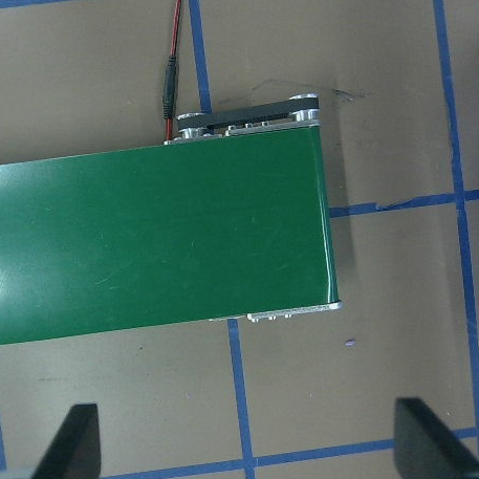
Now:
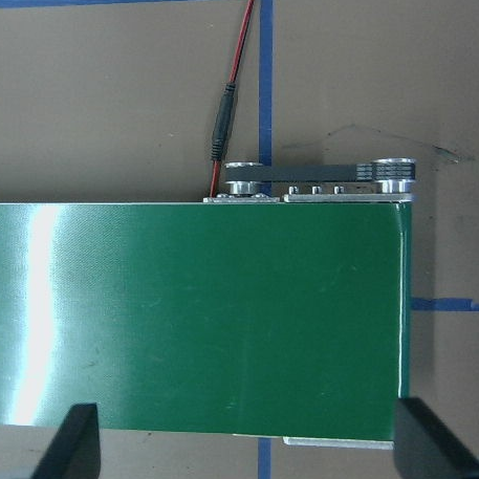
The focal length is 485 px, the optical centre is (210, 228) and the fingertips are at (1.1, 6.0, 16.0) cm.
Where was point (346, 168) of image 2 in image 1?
[268, 106]
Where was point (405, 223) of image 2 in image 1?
[315, 142]
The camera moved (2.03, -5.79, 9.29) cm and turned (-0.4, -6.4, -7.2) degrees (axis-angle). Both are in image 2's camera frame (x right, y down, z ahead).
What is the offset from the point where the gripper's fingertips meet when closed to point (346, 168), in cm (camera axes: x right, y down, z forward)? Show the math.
Same point in image 1: (268, 106)
Lens distortion: small
With the camera's turn undone = (268, 106) rotated by (0.4, 6.4, 7.2) degrees = (340, 112)
Parallax in y = 112 - 168 = -56 px
Pixels from centre = 112 - 228 = -116 px
Depth = (focal length * move down - pixels from centre * move ahead) / parallax = (485 * (-5.79) - (-116) * 9.29) / (-56) = (-2808.15 - (-1077.64)) / (-56) = -1730.51 / (-56) = 30.9 cm
Right of the camera = (x - centre x) * depth / focal length = (346 - 210) * 30.9 / 485 = 8.7 cm
Down from the camera = (y - centre y) * depth / focal length = (168 - 228) * 30.9 / 485 = -3.8 cm
Offset = (right, down, depth) - fingertips = (8.7, -3.8, 30.9) - (1.1, 6.0, 16.0) = (7.6, -9.8, 14.9) cm
Between the fingers? no
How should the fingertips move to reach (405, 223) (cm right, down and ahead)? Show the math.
Same point in image 1: (315, 142)
Lens distortion: small
With the camera's turn undone = (315, 142) rotated by (0.4, 6.4, 7.2) degrees = (384, 153)
Parallax in y = 153 - 223 = -70 px
Pixels from centre = 153 - 228 = -75 px
Depth = (focal length * move down - pixels from centre * move ahead) / parallax = (485 * (-5.79) - (-75) * 9.29) / (-70) = (-2808.15 - (-696.75)) / (-70) = -2111.4 / (-70) = 30.2 cm
Right of the camera = (x - centre x) * depth / focal length = (405 - 210) * 30.2 / 485 = 12.1 cm
Down from the camera = (y - centre y) * depth / focal length = (223 - 228) * 30.2 / 485 = -0.3 cm
Offset = (right, down, depth) - fingertips = (12.1, -0.3, 30.2) - (1.1, 6.0, 16.0) = (11.0, -6.3, 14.2) cm
Between the fingers? no
